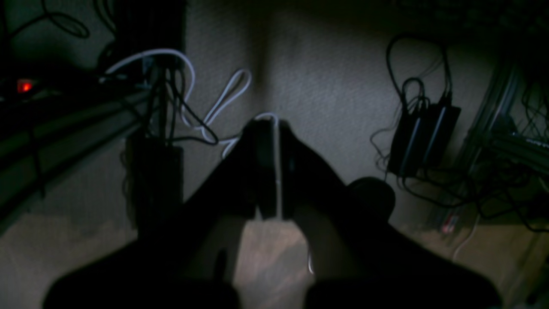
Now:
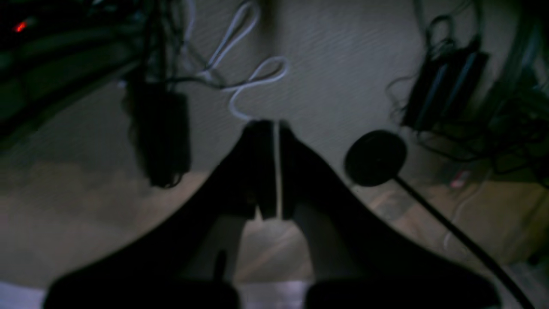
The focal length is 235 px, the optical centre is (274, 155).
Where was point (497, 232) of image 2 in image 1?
[496, 278]
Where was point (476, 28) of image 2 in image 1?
[446, 86]
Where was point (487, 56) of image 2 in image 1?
[459, 109]
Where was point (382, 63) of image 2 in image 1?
[364, 117]
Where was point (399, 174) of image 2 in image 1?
[389, 220]
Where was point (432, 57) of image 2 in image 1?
[408, 112]
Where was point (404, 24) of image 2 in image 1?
[380, 84]
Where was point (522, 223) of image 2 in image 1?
[519, 267]
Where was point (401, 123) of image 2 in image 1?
[386, 170]
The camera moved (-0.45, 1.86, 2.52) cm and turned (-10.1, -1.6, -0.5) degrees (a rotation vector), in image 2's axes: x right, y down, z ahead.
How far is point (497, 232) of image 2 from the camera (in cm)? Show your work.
In image 1: (496, 278)
Lens distortion: small
Without the rotation = (496, 278) rotated by (10.1, 1.6, 0.5) degrees = (491, 233)
Parallax in x = 491 − 497 = -6 px, too small to triangulate
Depth by eye ≈ 123.2 cm
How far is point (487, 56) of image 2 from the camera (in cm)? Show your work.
In image 1: (459, 109)
Lens distortion: small
Without the rotation = (459, 109) rotated by (10.1, 1.6, 0.5) degrees = (481, 64)
Parallax in y = 64 − 56 = 8 px, too small to triangulate
Depth by eye ≈ 62.9 cm
